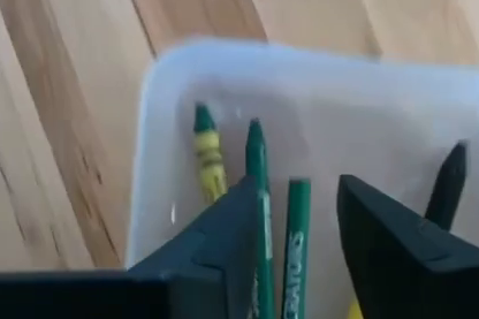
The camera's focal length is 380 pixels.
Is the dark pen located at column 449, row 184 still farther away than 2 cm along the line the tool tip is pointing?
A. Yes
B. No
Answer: A
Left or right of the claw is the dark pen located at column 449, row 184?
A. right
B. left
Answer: A
